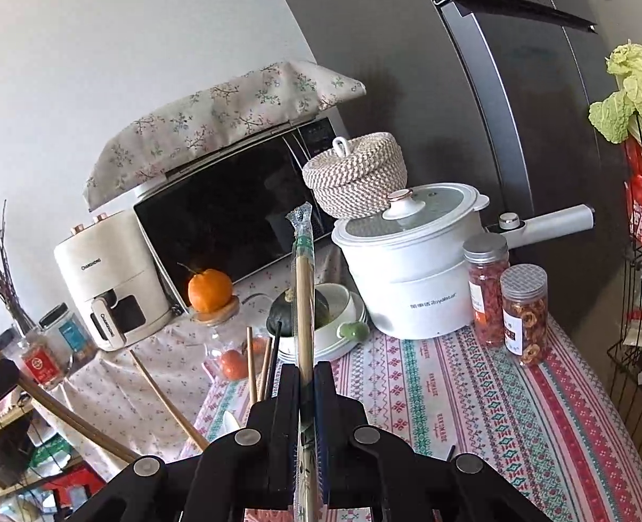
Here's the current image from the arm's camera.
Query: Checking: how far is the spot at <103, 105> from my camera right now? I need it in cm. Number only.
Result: 74.3
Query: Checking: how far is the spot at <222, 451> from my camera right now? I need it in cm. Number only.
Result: 6.5
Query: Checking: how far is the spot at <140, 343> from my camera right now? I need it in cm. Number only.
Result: 64.8
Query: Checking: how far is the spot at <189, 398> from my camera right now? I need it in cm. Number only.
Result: 70.5
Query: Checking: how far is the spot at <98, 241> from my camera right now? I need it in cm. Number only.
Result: 58.8
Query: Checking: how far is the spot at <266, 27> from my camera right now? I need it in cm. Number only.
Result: 84.7
